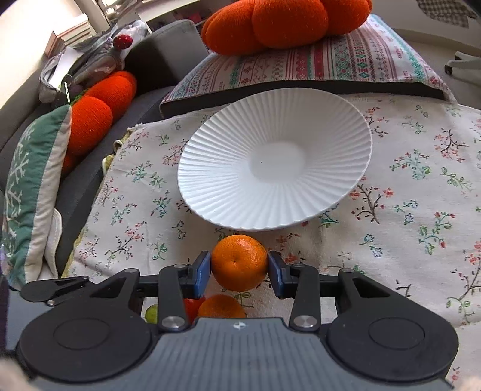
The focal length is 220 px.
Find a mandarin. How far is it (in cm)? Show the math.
Pixel: (237, 258)
Edge pixels: (239, 234), (239, 291)
Span in pixels = 291 - 234 = 57 px
True span: about 3.6 cm
Distance from the camera = focal length * true span / span in pixels = 220 * 3.6 / 57 = 13.9 cm
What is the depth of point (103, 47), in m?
0.422
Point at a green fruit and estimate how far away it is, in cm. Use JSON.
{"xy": [151, 314], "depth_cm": 17.7}
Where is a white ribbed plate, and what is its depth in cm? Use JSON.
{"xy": [278, 156], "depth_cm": 25.5}
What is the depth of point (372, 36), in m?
0.267
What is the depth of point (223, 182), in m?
0.244
